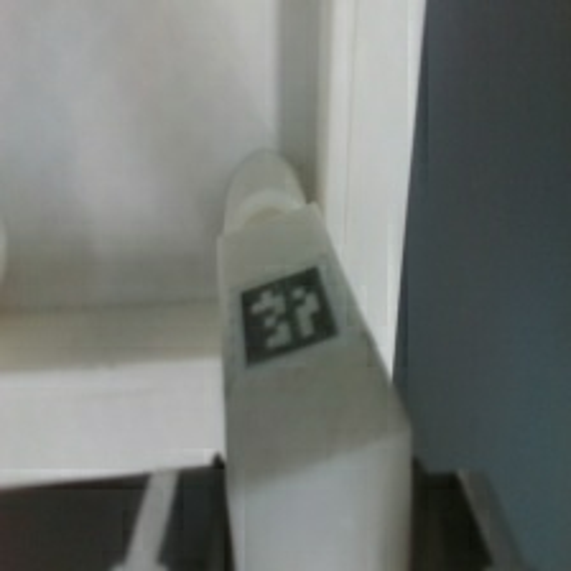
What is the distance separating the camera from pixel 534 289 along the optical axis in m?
0.182

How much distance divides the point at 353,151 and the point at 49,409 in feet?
0.382

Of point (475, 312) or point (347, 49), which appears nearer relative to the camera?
point (347, 49)

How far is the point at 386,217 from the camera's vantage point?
0.135m

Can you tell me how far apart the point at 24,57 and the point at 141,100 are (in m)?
0.039

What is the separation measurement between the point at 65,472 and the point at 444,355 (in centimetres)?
16.0

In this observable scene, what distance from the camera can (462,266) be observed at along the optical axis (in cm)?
17.6

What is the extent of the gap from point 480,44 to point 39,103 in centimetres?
16.2

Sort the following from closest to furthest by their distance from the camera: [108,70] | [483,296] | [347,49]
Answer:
[347,49] → [108,70] → [483,296]

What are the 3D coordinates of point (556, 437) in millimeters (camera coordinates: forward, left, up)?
(205, -136, -45)

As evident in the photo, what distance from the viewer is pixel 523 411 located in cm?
19.9

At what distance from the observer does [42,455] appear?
14.7cm

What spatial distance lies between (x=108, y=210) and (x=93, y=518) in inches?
3.56

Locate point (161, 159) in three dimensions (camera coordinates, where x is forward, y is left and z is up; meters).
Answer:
(0.150, 0.048, 0.026)

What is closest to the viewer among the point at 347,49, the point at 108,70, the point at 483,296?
the point at 347,49

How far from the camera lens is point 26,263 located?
0.507 ft

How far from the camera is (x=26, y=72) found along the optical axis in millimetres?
140

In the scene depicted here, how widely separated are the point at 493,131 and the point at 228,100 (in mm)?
105

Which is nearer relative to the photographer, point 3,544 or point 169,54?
point 169,54

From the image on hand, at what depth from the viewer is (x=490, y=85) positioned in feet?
0.518

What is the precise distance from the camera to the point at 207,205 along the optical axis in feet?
0.511

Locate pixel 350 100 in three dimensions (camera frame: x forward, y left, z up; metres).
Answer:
(0.125, -0.019, 0.031)
